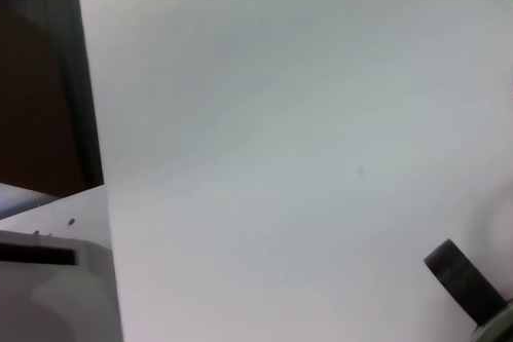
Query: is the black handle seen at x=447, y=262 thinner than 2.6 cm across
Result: Yes.
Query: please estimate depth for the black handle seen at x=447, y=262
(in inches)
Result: 7.5 in.
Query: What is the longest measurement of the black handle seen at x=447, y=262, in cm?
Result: 2.5 cm.
